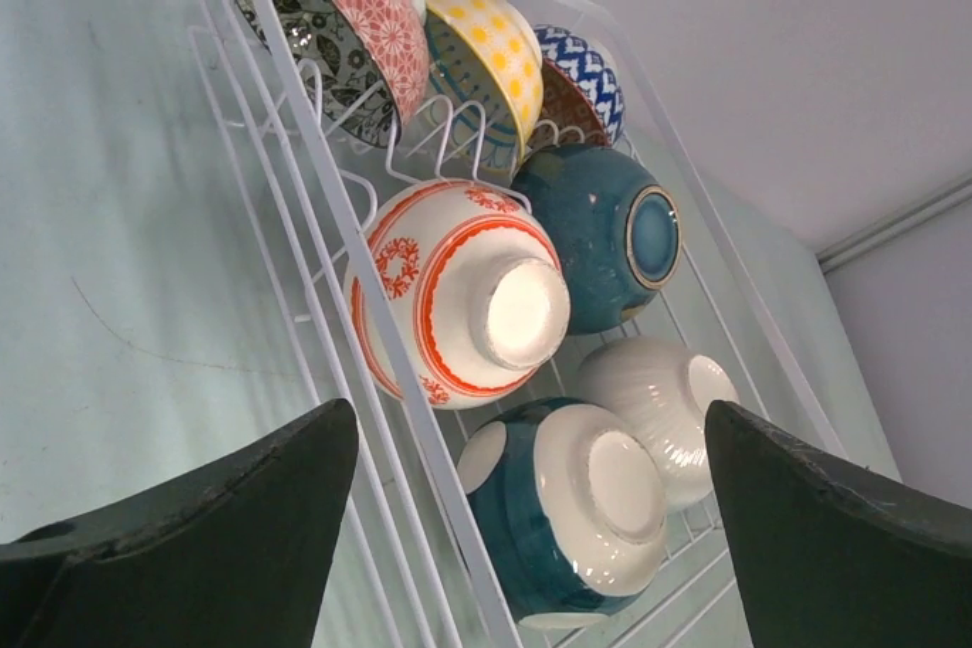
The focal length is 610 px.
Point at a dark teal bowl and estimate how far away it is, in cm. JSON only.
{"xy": [603, 209], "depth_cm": 33.4}
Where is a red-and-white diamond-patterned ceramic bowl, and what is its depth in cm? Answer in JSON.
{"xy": [466, 258], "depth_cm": 25.1}
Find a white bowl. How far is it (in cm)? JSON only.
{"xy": [644, 379], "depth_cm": 36.0}
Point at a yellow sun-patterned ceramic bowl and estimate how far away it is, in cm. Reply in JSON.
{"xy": [487, 57], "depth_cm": 31.2}
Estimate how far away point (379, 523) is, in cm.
29.1
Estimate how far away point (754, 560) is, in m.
0.117
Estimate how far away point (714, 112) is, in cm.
68.9
